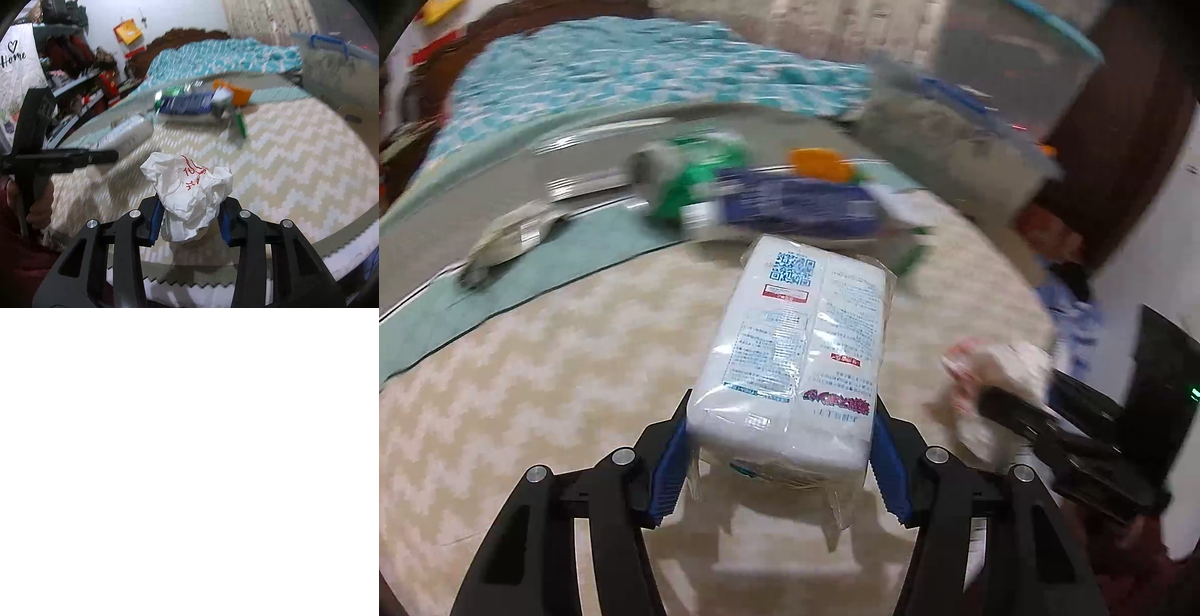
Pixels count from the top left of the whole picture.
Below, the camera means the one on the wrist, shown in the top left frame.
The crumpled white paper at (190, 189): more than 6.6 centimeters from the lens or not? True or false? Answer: True
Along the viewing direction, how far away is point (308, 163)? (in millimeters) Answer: The depth is 137 millimeters.
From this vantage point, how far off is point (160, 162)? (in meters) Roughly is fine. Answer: The depth is 0.10 meters.
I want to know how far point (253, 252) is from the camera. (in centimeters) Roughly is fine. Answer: 5 centimeters, roughly.
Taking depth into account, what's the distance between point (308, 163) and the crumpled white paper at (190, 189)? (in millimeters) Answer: It comes to 155 millimeters.
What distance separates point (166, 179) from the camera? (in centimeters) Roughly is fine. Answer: It's about 10 centimeters away.
